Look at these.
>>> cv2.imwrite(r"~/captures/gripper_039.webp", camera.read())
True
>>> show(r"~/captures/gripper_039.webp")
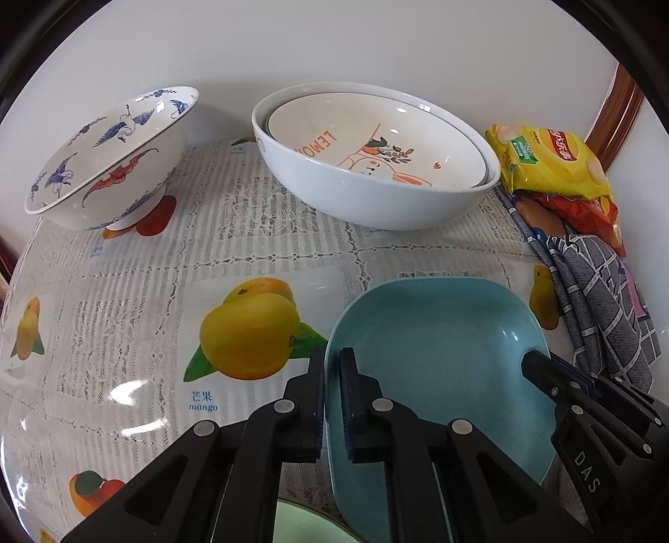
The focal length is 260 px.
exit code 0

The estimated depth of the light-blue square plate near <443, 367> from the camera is 13.8 cm.
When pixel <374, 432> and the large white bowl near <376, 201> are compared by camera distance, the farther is the large white bowl near <376, 201>.
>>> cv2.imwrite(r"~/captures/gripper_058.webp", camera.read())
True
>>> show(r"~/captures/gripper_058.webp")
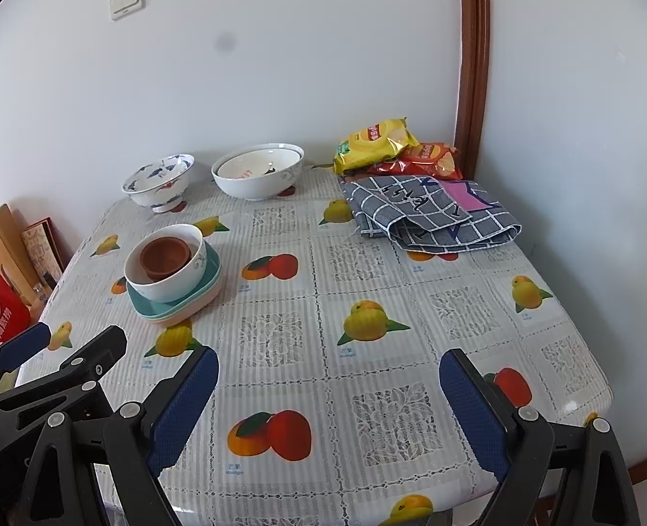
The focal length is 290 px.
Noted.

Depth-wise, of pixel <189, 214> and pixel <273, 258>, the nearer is pixel <273, 258>.
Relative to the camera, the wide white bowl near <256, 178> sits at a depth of 50.6 cm.
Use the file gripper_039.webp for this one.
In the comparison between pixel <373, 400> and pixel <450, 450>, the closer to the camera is pixel <450, 450>.
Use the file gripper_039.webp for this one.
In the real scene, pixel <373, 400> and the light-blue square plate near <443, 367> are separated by 7.8 cm, point to point.
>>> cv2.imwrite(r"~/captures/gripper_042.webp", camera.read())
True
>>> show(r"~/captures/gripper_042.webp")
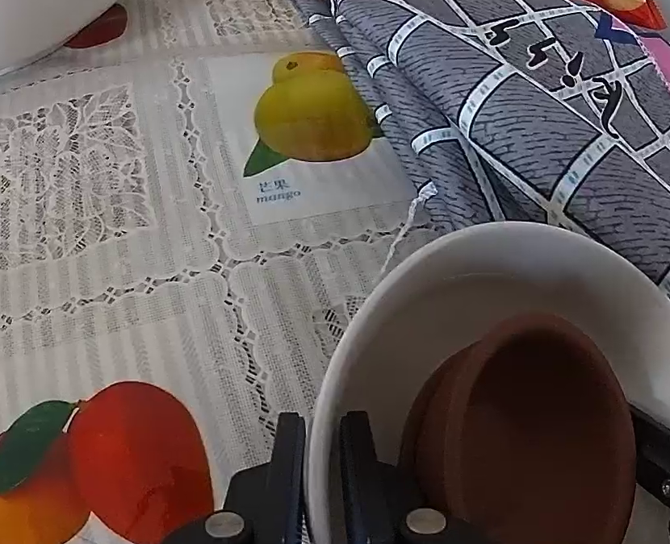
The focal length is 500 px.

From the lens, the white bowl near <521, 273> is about 12.6 cm away.
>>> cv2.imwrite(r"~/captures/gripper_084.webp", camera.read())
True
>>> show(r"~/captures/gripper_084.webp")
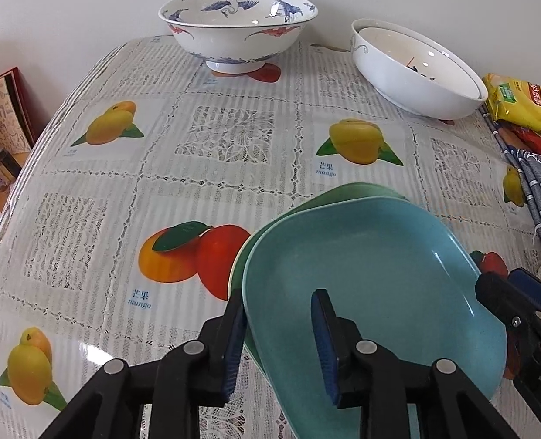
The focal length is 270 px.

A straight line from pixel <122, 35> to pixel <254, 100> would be 31.8 cm long.
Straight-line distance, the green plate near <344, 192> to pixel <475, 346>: 13.3 cm.
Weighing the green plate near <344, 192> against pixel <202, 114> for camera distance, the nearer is the green plate near <344, 192>.
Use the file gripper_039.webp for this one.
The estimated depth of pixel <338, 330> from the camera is 11.8 cm.
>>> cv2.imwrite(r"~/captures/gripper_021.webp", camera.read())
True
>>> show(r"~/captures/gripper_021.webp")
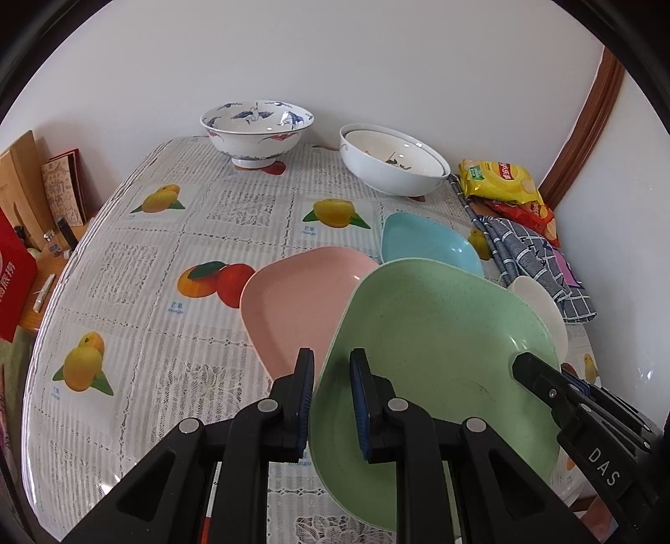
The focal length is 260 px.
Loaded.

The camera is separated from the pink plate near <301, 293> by 23.9 cm.
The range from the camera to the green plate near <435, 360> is 14.5 cm.
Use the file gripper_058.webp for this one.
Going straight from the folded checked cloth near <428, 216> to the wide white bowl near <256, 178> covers 30.4 cm.
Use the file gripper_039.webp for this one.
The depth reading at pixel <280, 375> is 13.0 cm.
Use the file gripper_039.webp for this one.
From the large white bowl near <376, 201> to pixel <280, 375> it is 10.6 cm.
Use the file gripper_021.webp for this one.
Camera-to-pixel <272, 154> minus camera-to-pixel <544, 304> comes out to 7.0 cm.
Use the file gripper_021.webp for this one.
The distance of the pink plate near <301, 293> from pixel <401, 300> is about 11.2 cm.
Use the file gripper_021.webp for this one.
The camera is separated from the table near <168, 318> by 20.4 cm.
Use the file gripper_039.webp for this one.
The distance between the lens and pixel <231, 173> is 21.1 cm.
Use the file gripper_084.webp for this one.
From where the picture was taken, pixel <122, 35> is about 32.7 cm away.
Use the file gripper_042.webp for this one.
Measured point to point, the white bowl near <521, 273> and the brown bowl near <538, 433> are 4.4 cm apart.
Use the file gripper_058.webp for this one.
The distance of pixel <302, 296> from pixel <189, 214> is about 33.8 cm.
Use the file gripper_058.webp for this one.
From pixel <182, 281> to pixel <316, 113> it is 51.1 cm.
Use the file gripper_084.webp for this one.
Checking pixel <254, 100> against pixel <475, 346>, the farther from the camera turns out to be pixel <254, 100>.
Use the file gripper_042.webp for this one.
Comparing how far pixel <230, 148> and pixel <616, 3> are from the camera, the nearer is pixel <230, 148>.
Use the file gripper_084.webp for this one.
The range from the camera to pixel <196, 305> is 15.9 cm.
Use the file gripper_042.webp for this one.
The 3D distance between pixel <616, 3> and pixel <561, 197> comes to 22.9 cm.
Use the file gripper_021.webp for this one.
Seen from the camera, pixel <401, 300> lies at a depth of 15.1 cm.
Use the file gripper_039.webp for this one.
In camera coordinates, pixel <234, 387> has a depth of 12.3 cm.
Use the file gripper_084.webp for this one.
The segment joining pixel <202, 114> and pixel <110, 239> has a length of 14.3 cm.
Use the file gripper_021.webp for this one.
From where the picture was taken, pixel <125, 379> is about 16.1 cm away.
